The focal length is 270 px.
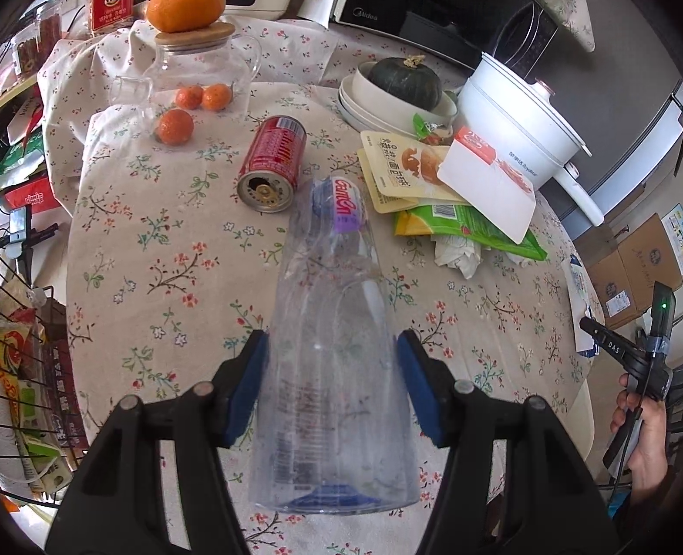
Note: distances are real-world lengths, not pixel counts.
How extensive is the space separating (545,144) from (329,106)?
1.069 feet

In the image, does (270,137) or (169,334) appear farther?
(270,137)

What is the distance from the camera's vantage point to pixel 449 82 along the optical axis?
1.380 feet

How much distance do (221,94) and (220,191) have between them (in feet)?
0.502

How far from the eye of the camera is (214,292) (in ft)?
0.589

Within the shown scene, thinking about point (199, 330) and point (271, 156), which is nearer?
point (199, 330)

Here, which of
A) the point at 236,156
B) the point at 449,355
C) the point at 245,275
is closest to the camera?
the point at 245,275

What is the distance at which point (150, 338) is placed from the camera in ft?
0.488

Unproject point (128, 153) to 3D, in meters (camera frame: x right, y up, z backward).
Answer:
(-0.231, 0.133, -0.198)

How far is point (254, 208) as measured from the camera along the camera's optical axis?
21.9cm

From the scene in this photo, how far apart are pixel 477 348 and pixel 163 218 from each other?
312 mm

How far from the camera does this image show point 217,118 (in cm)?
26.0

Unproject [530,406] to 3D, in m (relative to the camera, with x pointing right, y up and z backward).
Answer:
(0.059, -0.041, -0.061)

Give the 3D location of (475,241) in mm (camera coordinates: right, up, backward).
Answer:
(124, 33, -224)

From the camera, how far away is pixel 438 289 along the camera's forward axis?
245mm

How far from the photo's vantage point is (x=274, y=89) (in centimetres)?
31.2

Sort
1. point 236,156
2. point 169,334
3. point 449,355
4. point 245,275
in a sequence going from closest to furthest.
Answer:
point 169,334 → point 245,275 → point 449,355 → point 236,156

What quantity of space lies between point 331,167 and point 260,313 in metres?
0.176

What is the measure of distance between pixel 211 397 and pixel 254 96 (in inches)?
14.91

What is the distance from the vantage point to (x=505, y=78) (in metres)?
0.240

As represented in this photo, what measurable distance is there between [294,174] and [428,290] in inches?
6.14

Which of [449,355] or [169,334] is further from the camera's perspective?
[449,355]

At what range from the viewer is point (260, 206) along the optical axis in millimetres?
216
